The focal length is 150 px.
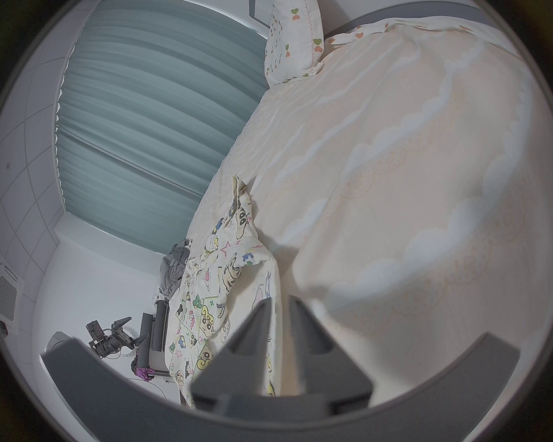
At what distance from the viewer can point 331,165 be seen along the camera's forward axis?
0.418 feet

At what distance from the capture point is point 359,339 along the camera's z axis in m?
0.060

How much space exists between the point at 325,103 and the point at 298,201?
165mm

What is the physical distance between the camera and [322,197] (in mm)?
123

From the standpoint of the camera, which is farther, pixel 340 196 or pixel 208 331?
pixel 208 331

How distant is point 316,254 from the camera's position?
4.17 inches

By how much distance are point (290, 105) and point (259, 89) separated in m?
1.172

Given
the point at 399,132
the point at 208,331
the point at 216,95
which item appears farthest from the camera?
the point at 216,95

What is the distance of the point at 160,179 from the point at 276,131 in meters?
1.736

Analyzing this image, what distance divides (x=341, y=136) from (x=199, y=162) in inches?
63.49

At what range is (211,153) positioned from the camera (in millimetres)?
1351

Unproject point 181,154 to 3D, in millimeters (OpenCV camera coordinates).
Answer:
(-963, -674, 1285)

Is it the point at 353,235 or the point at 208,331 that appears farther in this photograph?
the point at 208,331

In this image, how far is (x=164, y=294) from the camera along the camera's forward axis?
70.8cm

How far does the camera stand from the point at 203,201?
3.813 ft

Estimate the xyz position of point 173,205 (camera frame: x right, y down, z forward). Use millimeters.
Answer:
(-1319, -197, 1681)

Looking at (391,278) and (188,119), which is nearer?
(391,278)

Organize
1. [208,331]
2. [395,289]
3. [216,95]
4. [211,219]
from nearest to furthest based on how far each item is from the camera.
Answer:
1. [395,289]
2. [208,331]
3. [211,219]
4. [216,95]

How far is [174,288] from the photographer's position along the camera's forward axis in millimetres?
707

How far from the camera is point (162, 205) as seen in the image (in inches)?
64.48

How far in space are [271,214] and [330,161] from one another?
0.283 feet

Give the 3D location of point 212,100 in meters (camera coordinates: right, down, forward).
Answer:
(-0.548, -1.043, 1.013)

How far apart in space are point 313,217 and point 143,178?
204.4 centimetres
